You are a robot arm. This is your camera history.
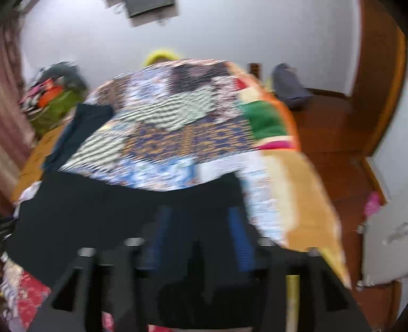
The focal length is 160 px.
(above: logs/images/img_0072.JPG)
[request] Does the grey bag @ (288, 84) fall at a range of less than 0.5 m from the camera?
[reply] No
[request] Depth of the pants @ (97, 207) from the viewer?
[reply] 0.205 m
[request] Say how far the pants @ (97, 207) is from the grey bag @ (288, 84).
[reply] 1.494 m
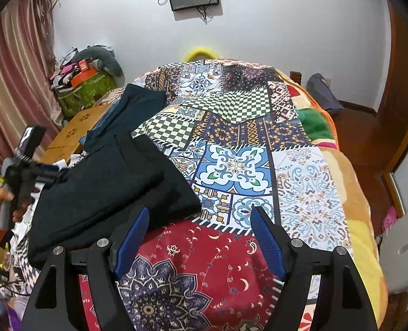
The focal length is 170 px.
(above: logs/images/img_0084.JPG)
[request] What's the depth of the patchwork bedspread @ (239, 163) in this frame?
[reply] 0.318 m
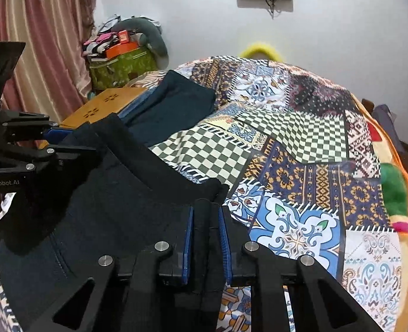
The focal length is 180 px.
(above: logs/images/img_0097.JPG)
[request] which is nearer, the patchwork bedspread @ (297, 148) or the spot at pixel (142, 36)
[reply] The patchwork bedspread @ (297, 148)
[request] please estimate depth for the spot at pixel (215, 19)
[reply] 1.101 m
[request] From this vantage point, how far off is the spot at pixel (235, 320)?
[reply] 0.121 m
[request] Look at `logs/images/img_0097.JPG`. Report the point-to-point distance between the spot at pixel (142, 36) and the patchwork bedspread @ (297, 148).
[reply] 1.583 m
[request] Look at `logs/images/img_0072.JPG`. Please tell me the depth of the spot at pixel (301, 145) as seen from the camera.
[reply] 1.008 m
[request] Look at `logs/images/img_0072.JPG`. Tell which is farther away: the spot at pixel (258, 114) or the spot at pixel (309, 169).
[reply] The spot at pixel (258, 114)
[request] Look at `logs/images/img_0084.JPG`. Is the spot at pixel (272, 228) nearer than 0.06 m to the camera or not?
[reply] No
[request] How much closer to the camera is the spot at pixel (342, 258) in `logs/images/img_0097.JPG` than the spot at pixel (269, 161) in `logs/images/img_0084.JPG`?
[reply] 0.138 m
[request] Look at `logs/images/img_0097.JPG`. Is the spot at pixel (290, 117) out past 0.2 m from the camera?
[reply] Yes
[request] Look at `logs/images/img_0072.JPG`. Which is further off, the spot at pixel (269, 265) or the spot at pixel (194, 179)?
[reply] The spot at pixel (194, 179)
